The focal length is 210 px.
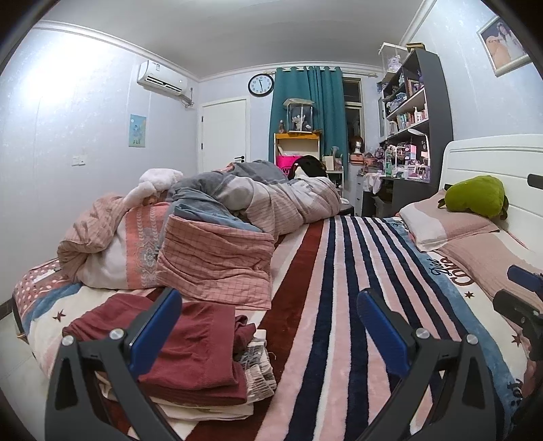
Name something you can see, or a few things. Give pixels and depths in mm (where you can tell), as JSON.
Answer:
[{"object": "green plush toy", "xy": [474, 196]}, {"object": "desk", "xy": [412, 191], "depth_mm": 1261}]

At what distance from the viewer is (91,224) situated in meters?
0.411

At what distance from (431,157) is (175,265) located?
174.2 centimetres

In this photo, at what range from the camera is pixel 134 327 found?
2.61 inches

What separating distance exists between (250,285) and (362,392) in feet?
1.083

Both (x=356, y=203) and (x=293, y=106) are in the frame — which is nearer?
(x=293, y=106)

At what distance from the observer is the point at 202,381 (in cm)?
16.6

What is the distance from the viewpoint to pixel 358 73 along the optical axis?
2.272 m

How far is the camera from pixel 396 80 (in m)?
1.528

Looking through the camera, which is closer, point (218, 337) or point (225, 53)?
point (218, 337)

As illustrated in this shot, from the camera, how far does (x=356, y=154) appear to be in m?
2.675

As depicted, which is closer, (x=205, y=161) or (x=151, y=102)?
(x=151, y=102)

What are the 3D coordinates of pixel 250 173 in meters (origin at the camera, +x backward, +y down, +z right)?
(-0.947, -0.255, -0.093)

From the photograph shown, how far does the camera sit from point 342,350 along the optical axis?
29.9 cm

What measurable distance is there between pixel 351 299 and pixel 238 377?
0.352 metres

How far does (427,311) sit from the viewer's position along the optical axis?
1.172ft

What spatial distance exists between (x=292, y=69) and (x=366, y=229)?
2800 millimetres

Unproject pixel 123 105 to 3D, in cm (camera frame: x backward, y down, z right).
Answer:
(-162.1, -141.1, -168.1)
